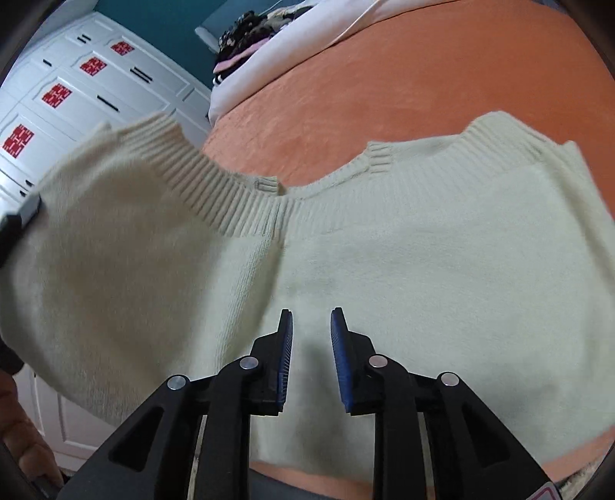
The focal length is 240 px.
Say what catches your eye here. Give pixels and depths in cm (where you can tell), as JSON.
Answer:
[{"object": "white duvet", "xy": [292, 50]}, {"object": "cream knitted sweater", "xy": [442, 246], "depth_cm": 14.0}]

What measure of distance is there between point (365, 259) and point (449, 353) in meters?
0.090

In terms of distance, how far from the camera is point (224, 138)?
638 millimetres

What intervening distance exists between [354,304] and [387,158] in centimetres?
13.9

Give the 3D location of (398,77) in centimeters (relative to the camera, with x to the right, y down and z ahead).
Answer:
(13.8, -27.7, 26.6)

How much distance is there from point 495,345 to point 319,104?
43.0 cm

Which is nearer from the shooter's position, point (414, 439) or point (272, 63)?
point (414, 439)

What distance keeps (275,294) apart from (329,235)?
69mm

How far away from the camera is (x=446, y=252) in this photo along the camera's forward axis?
0.137m

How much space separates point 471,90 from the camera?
178 mm

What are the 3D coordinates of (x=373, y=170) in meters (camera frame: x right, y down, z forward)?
(0.061, -0.082, 0.206)

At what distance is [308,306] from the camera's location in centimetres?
18.2

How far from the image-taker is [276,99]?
53.8 centimetres

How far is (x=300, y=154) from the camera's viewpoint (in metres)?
0.311

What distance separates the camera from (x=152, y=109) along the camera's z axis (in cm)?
112.1

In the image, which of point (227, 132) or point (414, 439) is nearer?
point (414, 439)

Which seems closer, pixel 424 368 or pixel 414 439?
pixel 414 439

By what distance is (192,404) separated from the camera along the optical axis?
0.062m
